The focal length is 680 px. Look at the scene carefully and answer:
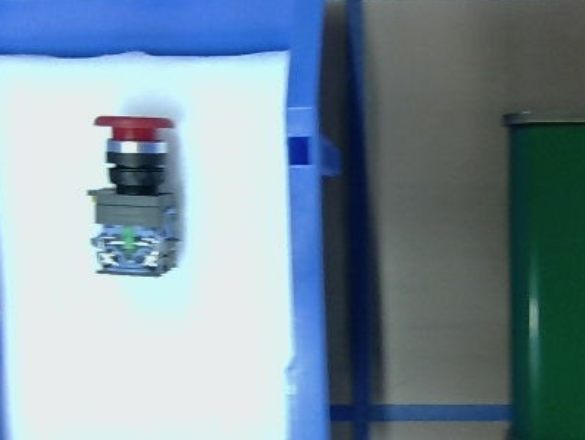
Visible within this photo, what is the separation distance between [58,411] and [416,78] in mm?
267

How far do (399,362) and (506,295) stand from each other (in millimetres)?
71

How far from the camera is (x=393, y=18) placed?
1.217 feet

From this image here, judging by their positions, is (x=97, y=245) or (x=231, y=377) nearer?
(x=97, y=245)

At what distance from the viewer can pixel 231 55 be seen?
36.5cm

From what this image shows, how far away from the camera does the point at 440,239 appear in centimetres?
37.4

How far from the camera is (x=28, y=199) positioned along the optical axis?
1.247 ft

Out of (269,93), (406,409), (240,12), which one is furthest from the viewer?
(406,409)

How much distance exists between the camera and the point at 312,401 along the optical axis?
0.25m

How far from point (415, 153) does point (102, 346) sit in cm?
20.0

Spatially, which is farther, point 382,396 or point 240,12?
point 382,396

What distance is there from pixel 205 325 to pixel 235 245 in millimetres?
47

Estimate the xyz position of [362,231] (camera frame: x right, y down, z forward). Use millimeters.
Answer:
(39, 7, 379)

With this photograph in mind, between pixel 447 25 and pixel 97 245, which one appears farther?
pixel 447 25

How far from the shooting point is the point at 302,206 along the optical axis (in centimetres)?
24.5

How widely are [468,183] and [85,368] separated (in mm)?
231

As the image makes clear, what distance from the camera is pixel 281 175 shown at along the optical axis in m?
0.36

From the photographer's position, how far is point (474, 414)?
1.240 ft

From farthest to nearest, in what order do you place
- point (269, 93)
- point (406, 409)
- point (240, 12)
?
point (406, 409), point (269, 93), point (240, 12)

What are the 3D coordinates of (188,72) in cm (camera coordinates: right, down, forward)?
(-5.4, -7.7, 36.3)

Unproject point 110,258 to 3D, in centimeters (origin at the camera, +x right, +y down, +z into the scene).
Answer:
(-8.8, 1.9, 34.5)

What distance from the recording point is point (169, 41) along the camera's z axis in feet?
1.18

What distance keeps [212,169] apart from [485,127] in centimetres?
15.0
